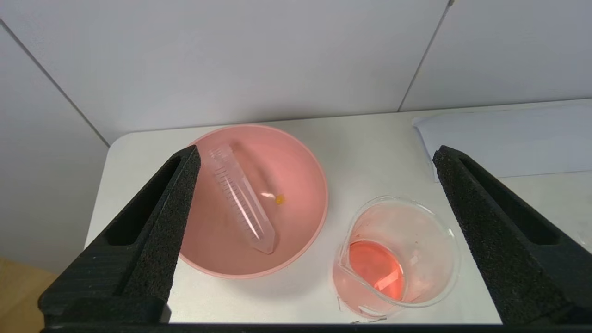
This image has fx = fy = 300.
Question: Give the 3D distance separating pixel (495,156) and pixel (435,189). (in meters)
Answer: 0.101 m

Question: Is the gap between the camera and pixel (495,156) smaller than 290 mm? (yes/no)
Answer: no

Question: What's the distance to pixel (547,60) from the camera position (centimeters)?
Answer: 37.1 cm

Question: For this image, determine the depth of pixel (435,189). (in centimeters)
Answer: 35.5 cm

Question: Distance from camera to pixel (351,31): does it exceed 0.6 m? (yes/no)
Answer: no

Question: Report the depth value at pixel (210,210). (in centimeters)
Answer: 31.7 cm

